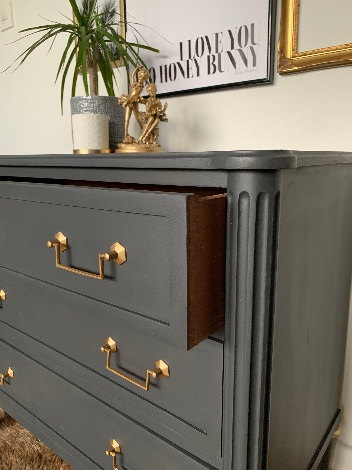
checking depth order, the gold drawer pull near [109, 256] or the gold cherub figurine nearer the camera?
Options: the gold drawer pull | the gold cherub figurine
the gold drawer pull

Which sits closer to the camera, point [143, 166] or the white ceramic pot near [103, 109], in this frame?
Options: point [143, 166] | the white ceramic pot near [103, 109]
point [143, 166]

Of point [105, 265] and point [179, 20], which lies nearer to the camera?
Options: point [179, 20] | point [105, 265]
point [105, 265]

So how far away from us is point [159, 398] in this picture?
Options: 65.5 centimeters | 30.9 centimeters | 45.0 centimeters | 95.4 centimeters
95.4 centimeters

how far is the gold drawer pull near [109, 256] from the gold cherub figurine near [141, 116] in real life
Options: 29.1 centimeters | 88.1 centimeters | 16.7 centimeters | 50.6 centimeters
50.6 centimeters

